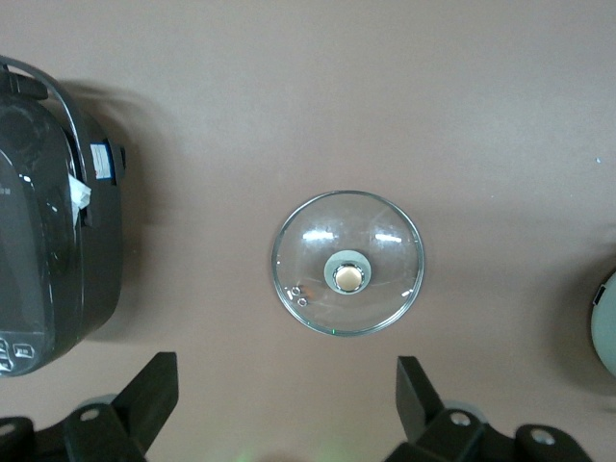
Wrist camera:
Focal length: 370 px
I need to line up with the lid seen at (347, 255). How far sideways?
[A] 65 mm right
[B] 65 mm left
[A] 65 mm right
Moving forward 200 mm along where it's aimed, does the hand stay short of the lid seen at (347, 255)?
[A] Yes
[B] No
[A] Yes
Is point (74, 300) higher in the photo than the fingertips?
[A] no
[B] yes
[B] yes
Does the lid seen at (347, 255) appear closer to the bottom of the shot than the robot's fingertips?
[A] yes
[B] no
[B] no
